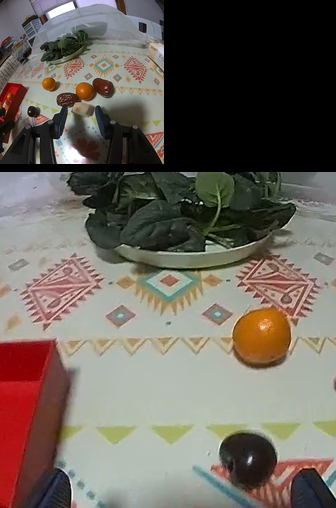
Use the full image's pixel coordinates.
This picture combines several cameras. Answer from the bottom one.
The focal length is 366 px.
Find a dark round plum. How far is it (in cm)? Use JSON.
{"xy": [247, 458], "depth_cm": 16.3}
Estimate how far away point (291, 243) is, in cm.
34.2
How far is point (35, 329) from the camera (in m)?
0.257
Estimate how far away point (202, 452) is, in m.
0.189
